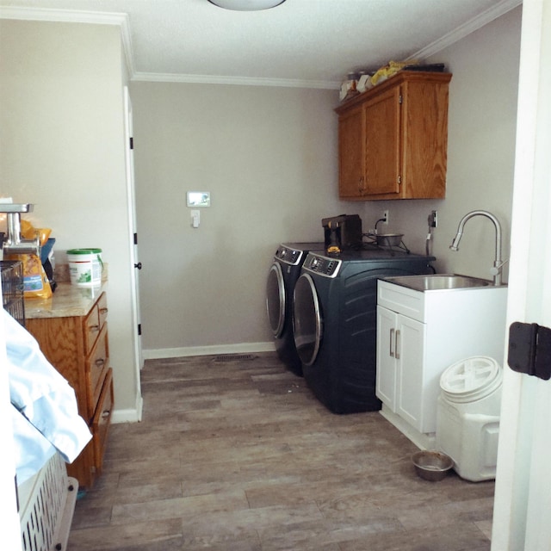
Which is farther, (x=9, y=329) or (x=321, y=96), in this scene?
(x=321, y=96)

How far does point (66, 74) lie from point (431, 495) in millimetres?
2725

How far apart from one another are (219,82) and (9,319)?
138 inches

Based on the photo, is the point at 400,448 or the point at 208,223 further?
the point at 208,223

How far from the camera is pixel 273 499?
2242 mm

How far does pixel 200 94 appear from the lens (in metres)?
4.14

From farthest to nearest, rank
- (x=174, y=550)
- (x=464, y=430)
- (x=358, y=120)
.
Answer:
(x=358, y=120) > (x=464, y=430) > (x=174, y=550)

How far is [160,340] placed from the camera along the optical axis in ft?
14.1

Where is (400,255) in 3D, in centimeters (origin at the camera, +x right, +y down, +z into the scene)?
(79, -13, 333)

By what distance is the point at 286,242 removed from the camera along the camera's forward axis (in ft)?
14.4

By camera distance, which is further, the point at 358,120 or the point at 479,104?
the point at 358,120

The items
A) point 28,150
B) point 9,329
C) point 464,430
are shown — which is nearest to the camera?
point 9,329

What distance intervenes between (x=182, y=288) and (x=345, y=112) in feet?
6.24

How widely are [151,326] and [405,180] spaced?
90.9 inches

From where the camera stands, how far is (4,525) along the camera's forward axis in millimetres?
694

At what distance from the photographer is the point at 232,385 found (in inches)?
144

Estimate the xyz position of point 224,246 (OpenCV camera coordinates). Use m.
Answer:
(-0.42, -0.24, 4.33)

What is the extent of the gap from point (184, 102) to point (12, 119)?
1606 mm

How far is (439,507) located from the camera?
2180 millimetres

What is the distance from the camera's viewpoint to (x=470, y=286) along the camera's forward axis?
113 inches

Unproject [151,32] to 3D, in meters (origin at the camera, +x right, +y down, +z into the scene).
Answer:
(-0.72, -1.41, 3.07)

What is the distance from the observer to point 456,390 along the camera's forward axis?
2426 millimetres

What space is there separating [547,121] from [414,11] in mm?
2233
